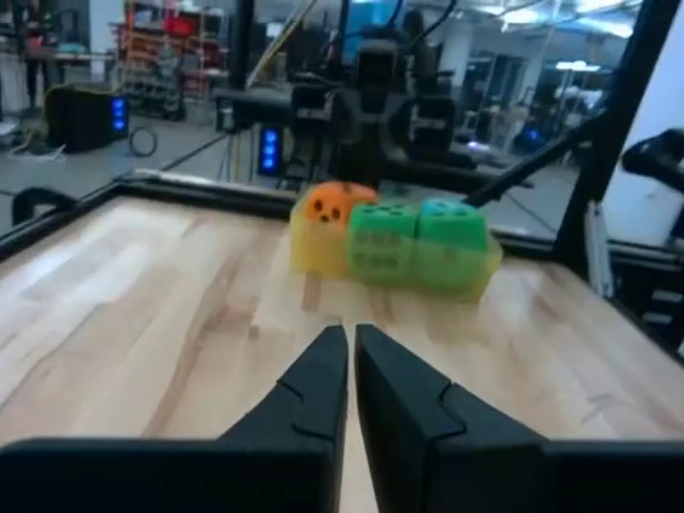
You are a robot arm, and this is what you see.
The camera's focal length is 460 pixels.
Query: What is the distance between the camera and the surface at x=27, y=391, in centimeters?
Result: roughly 30.2 cm
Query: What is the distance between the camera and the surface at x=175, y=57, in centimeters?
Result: roughly 469.8 cm
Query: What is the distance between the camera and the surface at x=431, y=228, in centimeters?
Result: roughly 54.7 cm
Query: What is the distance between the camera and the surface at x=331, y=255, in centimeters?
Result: roughly 55.8 cm
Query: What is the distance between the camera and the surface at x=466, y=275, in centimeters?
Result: roughly 54.7 cm
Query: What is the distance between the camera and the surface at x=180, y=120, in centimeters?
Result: roughly 505.1 cm
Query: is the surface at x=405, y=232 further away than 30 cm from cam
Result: yes
